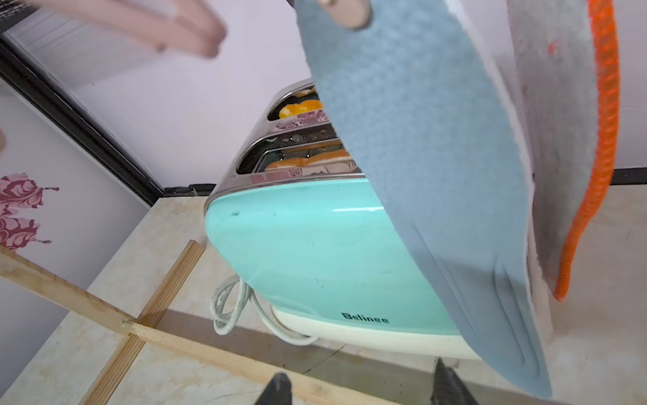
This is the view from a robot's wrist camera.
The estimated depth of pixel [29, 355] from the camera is 64 cm.
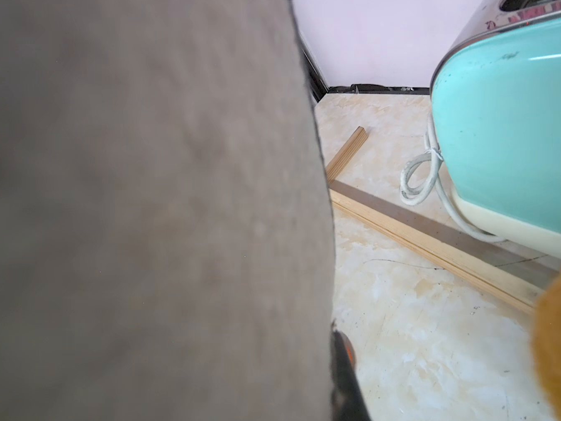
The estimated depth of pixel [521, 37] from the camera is 13 cm.
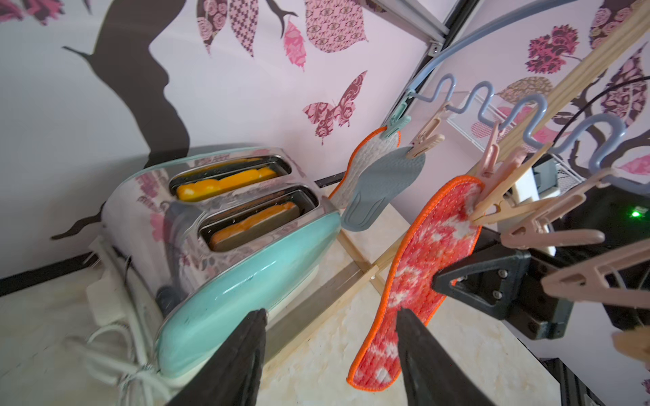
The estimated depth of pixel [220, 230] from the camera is 23 cm.
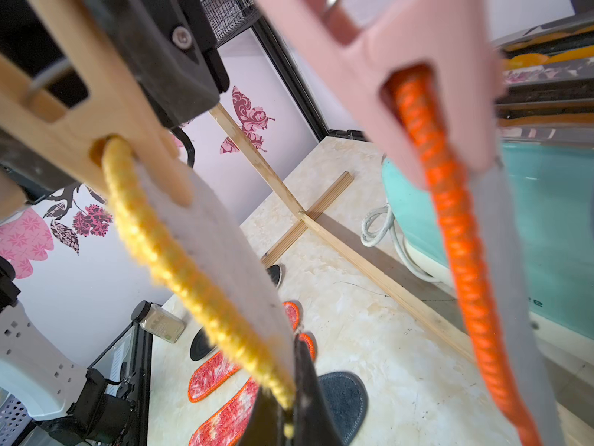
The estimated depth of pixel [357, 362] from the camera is 32 cm.
